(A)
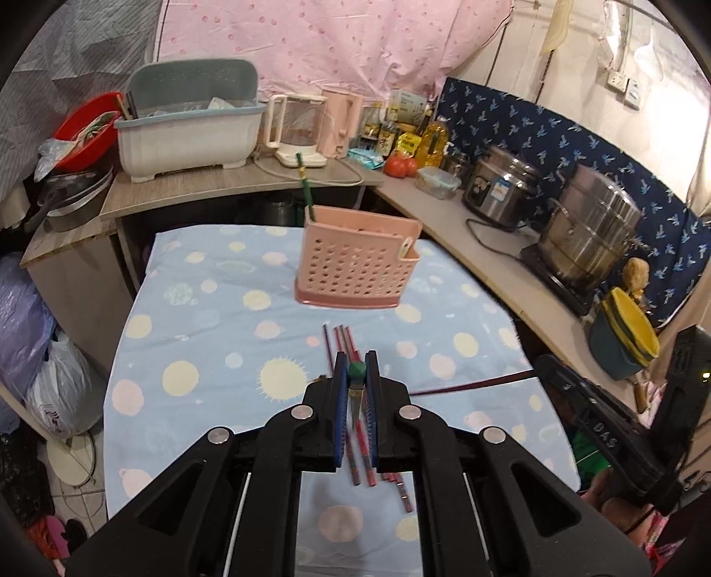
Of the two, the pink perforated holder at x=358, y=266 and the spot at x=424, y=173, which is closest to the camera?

The pink perforated holder at x=358, y=266

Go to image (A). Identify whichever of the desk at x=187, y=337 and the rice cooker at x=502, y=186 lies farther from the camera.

The rice cooker

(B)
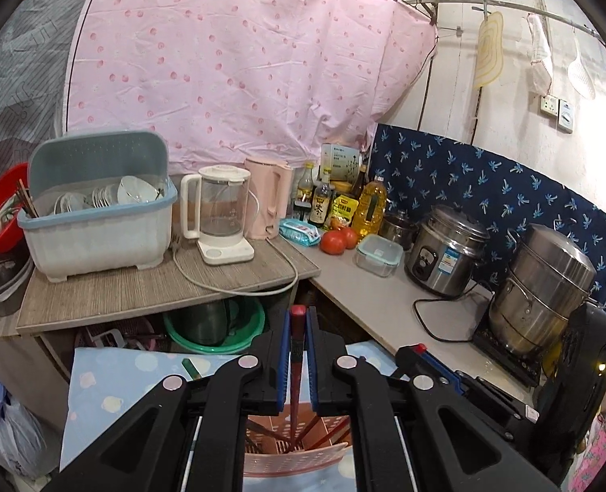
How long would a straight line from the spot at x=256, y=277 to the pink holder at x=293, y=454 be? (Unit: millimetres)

444 mm

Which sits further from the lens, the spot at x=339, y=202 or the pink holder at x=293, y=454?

The spot at x=339, y=202

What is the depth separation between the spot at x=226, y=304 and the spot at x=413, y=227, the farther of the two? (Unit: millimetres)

238 mm

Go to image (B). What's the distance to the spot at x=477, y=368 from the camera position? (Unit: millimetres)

457 mm

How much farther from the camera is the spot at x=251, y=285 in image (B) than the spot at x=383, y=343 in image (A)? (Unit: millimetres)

149 mm

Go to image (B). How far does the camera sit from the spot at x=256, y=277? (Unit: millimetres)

595 mm

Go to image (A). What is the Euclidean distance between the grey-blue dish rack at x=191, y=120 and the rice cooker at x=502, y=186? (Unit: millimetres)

931 mm

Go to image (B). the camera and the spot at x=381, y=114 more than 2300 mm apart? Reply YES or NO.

NO

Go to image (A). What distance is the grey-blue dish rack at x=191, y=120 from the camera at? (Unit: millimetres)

464 mm

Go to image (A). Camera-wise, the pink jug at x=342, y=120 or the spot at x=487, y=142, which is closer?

The pink jug at x=342, y=120

